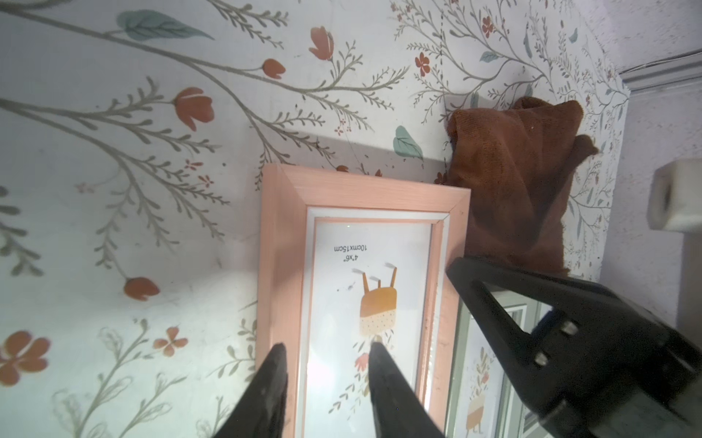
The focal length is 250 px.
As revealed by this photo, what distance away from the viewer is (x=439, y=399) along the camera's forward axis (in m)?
0.188

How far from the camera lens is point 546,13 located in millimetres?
268

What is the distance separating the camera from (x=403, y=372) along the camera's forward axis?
0.558ft

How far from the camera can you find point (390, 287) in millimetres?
158

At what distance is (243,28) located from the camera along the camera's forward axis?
4.49 inches

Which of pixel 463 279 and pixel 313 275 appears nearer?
pixel 313 275

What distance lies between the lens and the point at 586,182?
38.4 cm

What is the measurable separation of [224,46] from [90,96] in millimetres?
55

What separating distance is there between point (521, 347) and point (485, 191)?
10.0 cm

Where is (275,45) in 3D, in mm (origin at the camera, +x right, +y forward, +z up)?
(-29, 122, 80)

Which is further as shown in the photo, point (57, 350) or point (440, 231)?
point (440, 231)

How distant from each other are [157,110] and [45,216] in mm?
53

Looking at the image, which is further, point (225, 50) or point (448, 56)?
point (448, 56)

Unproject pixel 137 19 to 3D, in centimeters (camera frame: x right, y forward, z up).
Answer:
(-7.7, 9.6, 7.3)

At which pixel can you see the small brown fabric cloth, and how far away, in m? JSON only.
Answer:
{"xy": [512, 181], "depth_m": 0.190}

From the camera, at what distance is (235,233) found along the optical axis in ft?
0.392

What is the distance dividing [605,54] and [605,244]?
1.033ft

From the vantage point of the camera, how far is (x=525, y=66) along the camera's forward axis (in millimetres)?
252
